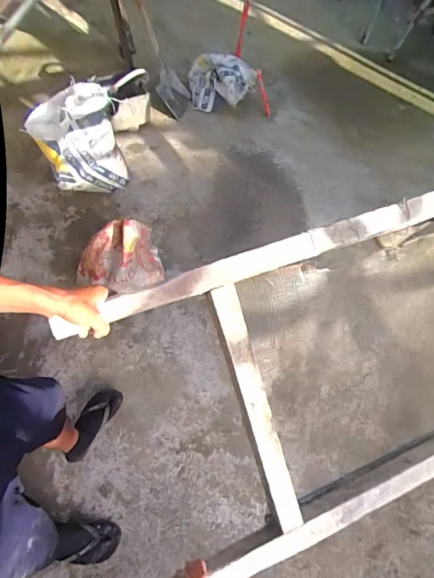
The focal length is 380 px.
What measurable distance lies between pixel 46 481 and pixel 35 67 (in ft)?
7.38

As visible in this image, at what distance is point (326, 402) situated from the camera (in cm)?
147.5

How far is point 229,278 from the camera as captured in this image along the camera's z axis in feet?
2.17

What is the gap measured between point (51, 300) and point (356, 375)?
4.293 ft

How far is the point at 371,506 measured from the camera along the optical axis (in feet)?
2.35

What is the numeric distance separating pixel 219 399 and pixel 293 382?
0.988 ft

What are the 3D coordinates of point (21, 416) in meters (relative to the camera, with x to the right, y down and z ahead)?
(-0.367, 0.240, 0.721)

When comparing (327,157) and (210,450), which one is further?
(327,157)

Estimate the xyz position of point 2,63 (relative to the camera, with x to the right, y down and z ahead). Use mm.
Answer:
(-1260, -1325, 2253)

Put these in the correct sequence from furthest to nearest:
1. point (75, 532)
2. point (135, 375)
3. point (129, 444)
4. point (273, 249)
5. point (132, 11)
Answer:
1. point (132, 11)
2. point (135, 375)
3. point (129, 444)
4. point (75, 532)
5. point (273, 249)

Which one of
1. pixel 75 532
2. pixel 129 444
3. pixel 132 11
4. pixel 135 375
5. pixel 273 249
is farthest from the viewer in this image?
pixel 132 11

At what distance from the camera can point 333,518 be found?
694 millimetres

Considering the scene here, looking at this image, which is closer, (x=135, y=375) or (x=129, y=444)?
(x=129, y=444)

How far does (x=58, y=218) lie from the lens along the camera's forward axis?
1.79 meters

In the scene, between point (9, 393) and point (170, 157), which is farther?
point (170, 157)

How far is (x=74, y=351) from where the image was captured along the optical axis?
4.899 feet

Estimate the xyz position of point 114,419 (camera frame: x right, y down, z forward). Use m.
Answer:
(-0.365, 0.466, 1.370)

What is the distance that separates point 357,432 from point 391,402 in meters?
0.20

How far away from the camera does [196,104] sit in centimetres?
221.4

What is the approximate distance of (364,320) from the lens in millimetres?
1611

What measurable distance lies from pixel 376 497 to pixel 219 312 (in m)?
0.47

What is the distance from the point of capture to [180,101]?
2.24 metres

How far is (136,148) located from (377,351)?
1.54 m
